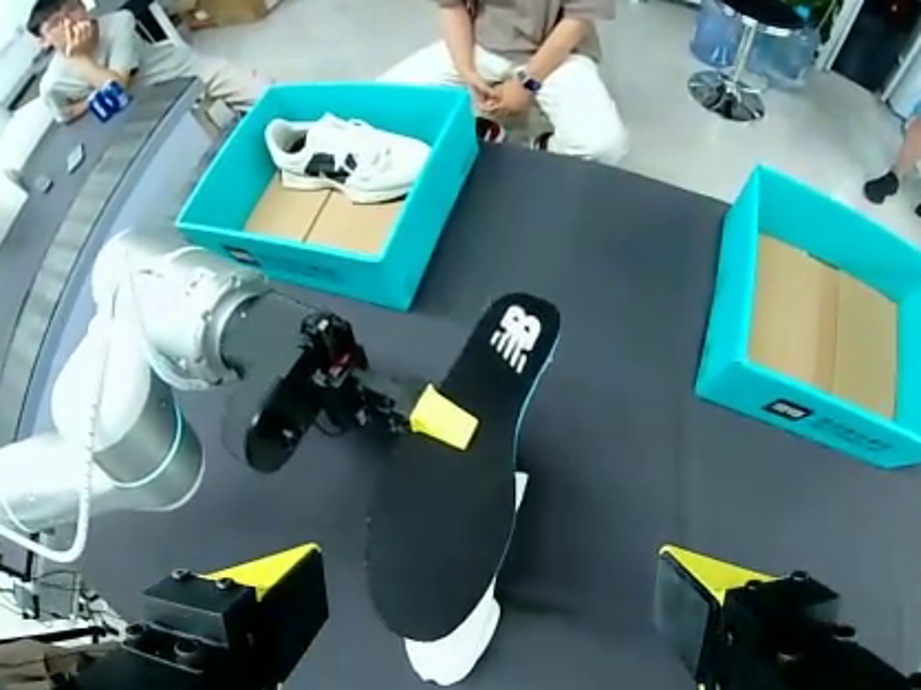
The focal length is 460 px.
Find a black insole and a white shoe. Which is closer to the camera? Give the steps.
Black insole: pixel (441, 510), depth: about 26.7 cm
White shoe: pixel (373, 164), depth: about 60.9 cm
Compare the depths: 26.7 < 60.9
Closer: black insole
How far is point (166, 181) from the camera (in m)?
0.96
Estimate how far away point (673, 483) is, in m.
0.54
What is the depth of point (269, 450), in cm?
27.6
